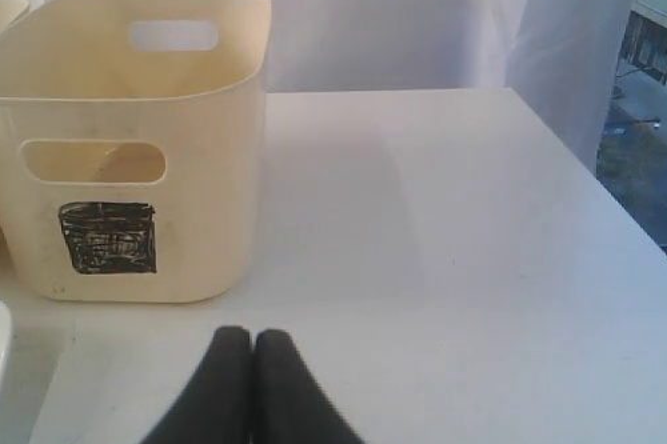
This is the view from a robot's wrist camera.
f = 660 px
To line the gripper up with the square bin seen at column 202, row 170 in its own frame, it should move 0.9 in to the left and 1.2 in down.
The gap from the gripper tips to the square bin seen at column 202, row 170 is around 8.4 in.
